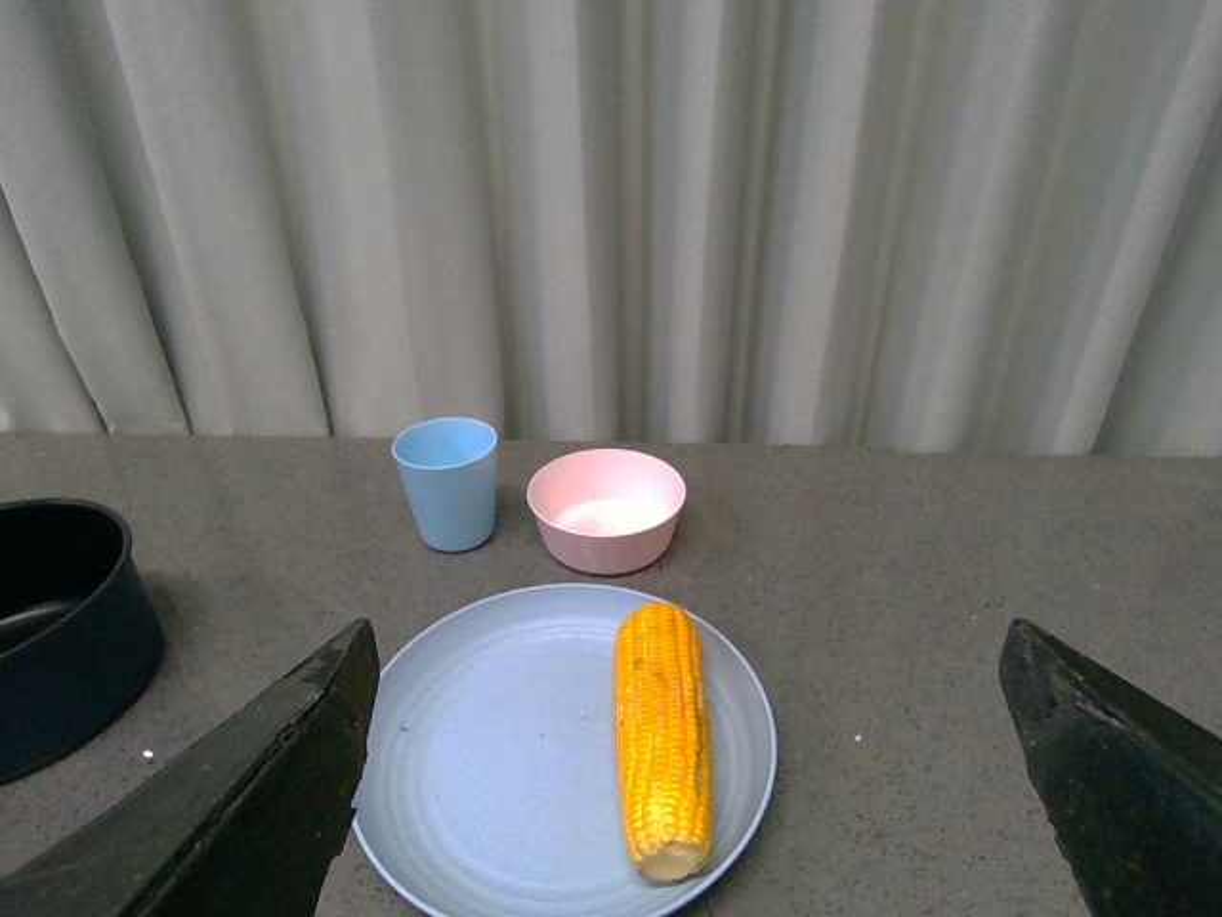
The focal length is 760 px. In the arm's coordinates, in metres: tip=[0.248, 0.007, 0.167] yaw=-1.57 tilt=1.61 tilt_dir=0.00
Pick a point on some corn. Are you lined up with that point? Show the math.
Corn: at (663, 740)
Spot straight below the gripper: below the picture
Gap right in the picture: about 0.010 m
Gap up in the picture: about 0.185 m
Picture right, in the arm's axes = (cos(yaw), sin(yaw)) = (cos(-1.57), sin(-1.57)) = (0.001, -1.000)
Picture up, in the arm's axes = (-sin(yaw), cos(yaw)) = (1.000, 0.001)
Move = gap right * picture right + gap up * picture up = 0.010 * (0.001, -1.000) + 0.185 * (1.000, 0.001) = (0.185, -0.010) m
Goal = tip + move = (0.248, 0.007) + (0.185, -0.010) = (0.433, -0.003) m
Distance to move = sqrt(0.185^2 + (-0.010)^2) = 0.185 m
Lined up (within 0.02 m)? 0.185 >= 0.02, so no
